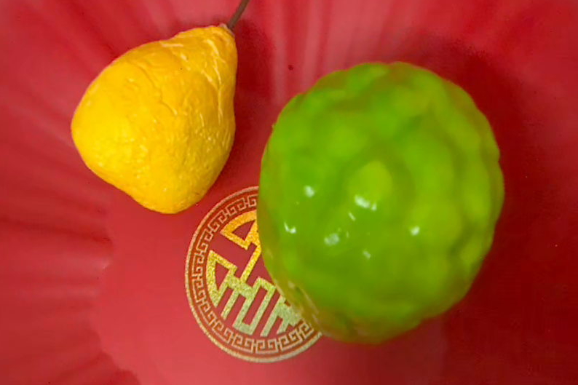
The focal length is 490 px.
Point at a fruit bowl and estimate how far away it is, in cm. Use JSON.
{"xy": [61, 327], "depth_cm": 18.6}
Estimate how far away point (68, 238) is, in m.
0.19
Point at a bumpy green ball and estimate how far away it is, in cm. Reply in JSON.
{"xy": [381, 191], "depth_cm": 10.8}
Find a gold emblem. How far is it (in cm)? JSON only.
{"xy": [246, 318], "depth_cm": 17.8}
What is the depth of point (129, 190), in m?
0.16
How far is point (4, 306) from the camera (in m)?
0.18
